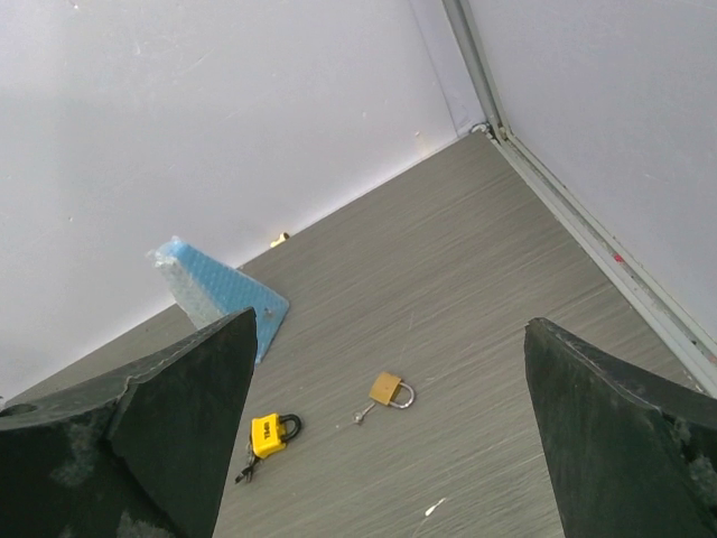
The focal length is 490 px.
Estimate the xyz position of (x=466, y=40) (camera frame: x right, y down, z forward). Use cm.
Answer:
(17.1, -35.9, 75.0)

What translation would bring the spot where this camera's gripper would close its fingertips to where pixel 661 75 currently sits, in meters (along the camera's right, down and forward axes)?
(0.212, -0.158, 0.185)

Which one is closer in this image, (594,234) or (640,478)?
(640,478)

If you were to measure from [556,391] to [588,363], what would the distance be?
0.065 ft

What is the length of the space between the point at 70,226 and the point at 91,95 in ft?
0.791

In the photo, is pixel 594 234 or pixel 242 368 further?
pixel 594 234

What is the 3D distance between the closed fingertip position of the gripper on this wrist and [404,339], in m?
0.504

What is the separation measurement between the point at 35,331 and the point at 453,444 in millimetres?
862

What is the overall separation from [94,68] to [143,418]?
76.9 centimetres

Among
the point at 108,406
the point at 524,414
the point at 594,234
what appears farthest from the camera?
the point at 594,234

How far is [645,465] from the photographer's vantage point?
73 millimetres

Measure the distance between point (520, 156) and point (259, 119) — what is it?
42.4 centimetres

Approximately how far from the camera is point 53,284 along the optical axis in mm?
919

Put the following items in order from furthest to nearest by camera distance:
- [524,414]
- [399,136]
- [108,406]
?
[399,136] → [524,414] → [108,406]

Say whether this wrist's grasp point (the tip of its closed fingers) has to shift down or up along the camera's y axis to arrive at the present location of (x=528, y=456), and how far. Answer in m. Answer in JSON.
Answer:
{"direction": "down", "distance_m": 0.173}

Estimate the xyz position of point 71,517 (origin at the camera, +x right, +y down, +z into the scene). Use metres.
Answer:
(-0.040, 0.035, 0.071)

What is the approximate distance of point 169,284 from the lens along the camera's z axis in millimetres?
685

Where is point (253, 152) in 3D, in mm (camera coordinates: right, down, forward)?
(-174, -195, 831)

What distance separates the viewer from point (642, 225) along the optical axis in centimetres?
48.8

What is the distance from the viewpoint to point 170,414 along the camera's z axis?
0.098 meters

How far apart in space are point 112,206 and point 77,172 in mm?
75

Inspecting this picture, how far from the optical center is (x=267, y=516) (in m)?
0.583

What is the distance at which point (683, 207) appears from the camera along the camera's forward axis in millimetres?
393

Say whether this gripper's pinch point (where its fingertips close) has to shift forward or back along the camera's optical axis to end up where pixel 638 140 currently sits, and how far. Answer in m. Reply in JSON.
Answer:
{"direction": "forward", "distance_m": 0.263}

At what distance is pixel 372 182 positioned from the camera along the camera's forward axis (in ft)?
2.937

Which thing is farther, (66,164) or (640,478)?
(66,164)

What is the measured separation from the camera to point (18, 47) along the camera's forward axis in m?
0.679
